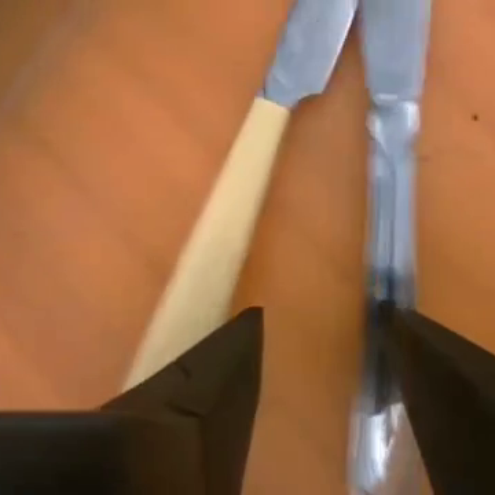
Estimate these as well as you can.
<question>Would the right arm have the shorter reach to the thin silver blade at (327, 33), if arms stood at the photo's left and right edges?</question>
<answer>yes</answer>
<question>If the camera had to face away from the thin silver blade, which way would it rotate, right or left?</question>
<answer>left</answer>
